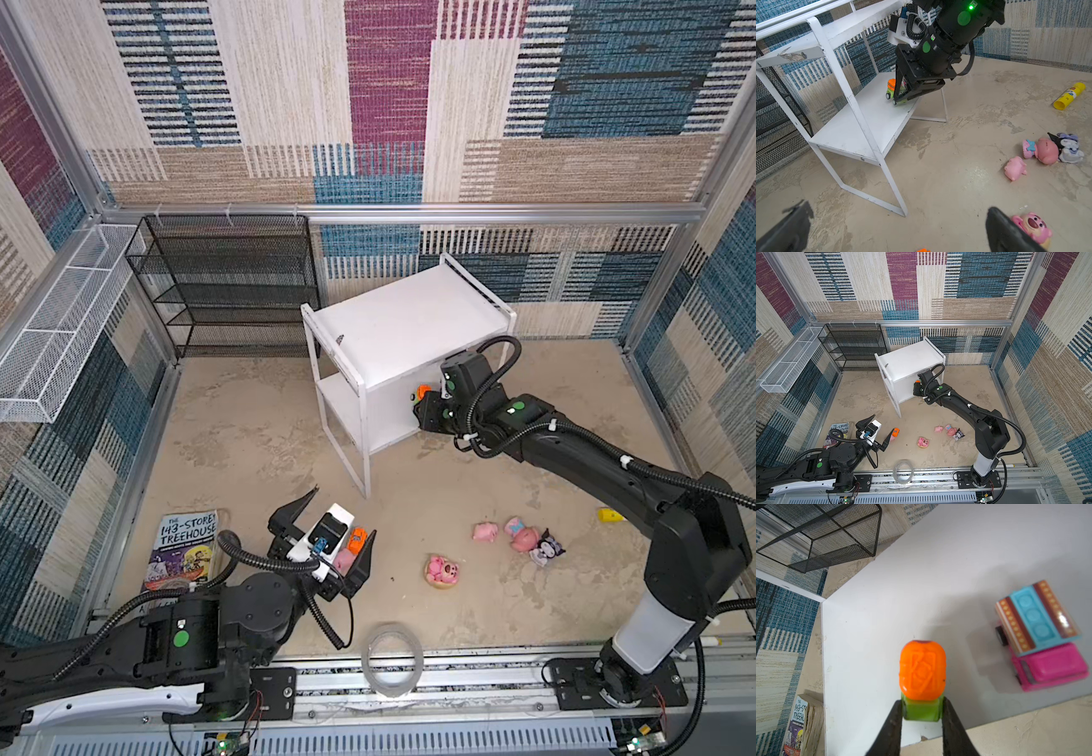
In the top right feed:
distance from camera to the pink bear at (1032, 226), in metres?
0.301
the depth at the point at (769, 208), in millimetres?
455
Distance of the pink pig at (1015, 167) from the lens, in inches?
15.2
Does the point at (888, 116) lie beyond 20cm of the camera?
yes
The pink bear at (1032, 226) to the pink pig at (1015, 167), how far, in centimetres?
10.6
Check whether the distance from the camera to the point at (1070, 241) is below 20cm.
no
